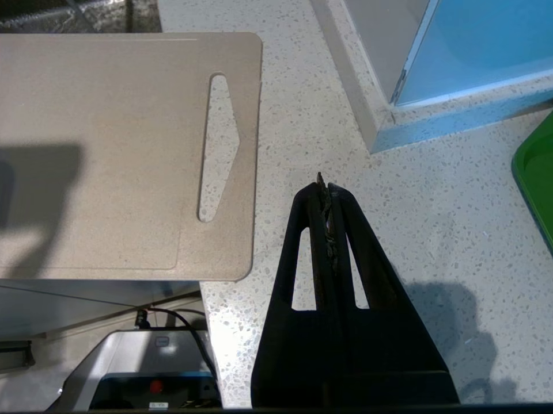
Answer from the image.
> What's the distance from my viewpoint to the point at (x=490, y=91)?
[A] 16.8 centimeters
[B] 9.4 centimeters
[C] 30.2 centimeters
C
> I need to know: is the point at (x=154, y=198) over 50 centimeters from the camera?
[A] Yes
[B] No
B
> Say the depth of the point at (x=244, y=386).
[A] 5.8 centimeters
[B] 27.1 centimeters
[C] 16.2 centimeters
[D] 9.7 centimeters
B
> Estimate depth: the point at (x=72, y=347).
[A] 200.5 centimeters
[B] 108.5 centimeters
B
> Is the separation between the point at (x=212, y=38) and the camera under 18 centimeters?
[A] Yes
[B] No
B
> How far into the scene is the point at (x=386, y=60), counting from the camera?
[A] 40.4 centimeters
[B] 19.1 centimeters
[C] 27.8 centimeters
C
